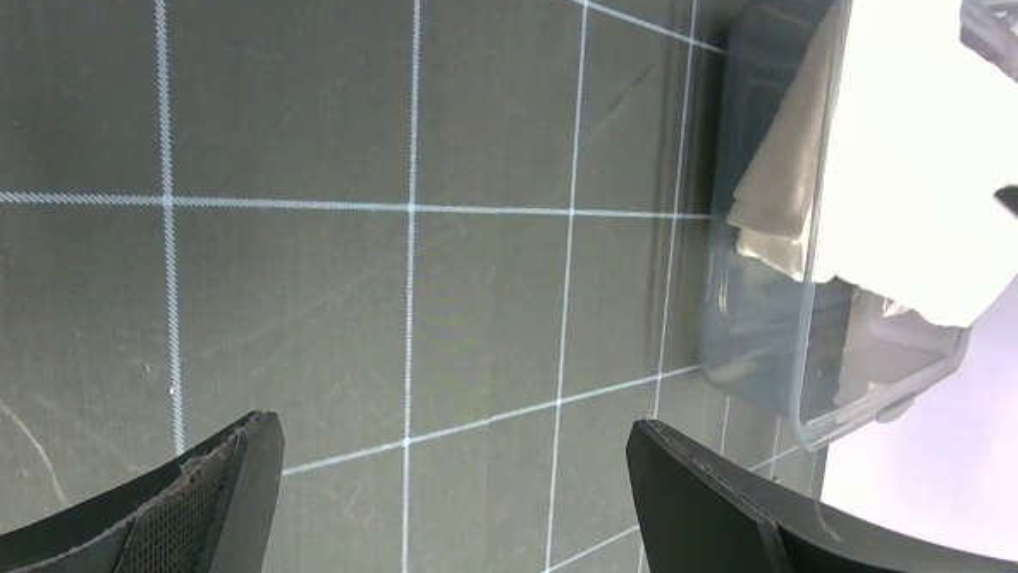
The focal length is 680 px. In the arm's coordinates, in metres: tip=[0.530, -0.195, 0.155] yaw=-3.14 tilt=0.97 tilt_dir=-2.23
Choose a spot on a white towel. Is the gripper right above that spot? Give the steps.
White towel: pixel (905, 81)
Spot straight below the gripper: (211, 346)
Offset right in the picture ≈ 0.402 m
Offset up in the picture ≈ 0.134 m
Picture right, in the arm's axes = (cos(yaw), sin(yaw)) = (cos(-3.14), sin(-3.14)) = (-1.000, -0.002)
Picture up, in the arm's axes = (-sin(yaw), cos(yaw)) = (0.002, -1.000)
Move = offset right × picture right + offset up × picture up = 0.402 × (-1.000, -0.002) + 0.134 × (0.002, -1.000) = (-0.402, -0.135) m
Goal = tip + move = (0.530, -0.195) + (-0.402, -0.135) = (0.128, -0.330) m
Distance to move = √((-0.402)² + (-0.135)²) = 0.424 m
Lined up (within 0.02 m)? 0.424 ≥ 0.02, so no
